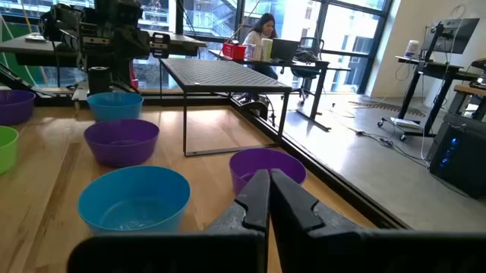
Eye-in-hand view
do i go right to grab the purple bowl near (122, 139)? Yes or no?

No.

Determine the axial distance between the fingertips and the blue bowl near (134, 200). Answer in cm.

~18.0 cm.

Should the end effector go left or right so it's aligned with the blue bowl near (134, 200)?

Left.

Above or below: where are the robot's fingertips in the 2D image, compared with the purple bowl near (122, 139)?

Below.

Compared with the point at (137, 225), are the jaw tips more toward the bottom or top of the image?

Top.

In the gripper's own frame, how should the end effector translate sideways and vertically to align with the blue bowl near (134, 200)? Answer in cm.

16.1 cm left / 13.7 cm down.

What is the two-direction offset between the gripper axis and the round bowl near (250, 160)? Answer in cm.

0.5 cm left / 12.9 cm down.

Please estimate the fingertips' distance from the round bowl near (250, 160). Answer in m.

~0.314 m.

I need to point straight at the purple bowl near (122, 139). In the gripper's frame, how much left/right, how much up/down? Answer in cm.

25.3 cm left / 11.4 cm down.

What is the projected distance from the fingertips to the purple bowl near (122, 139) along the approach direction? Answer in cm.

~34.8 cm.

